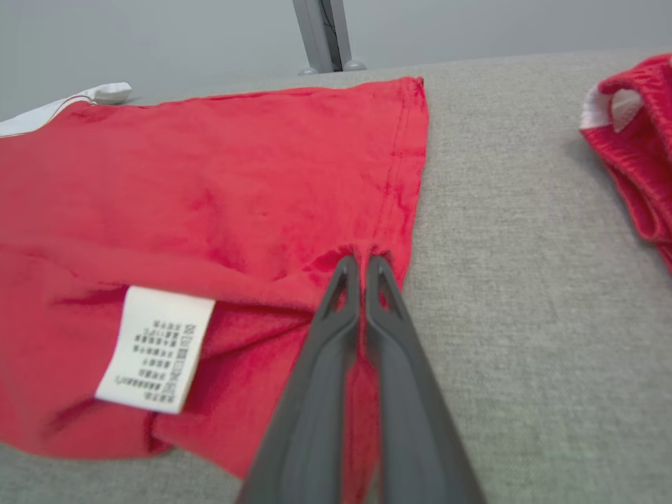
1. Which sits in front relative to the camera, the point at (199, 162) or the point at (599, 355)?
The point at (599, 355).
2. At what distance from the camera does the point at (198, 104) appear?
Approximately 25 cm.
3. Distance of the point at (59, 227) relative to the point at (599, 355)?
Approximately 25 cm.
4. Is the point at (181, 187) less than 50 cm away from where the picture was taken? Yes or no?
Yes.
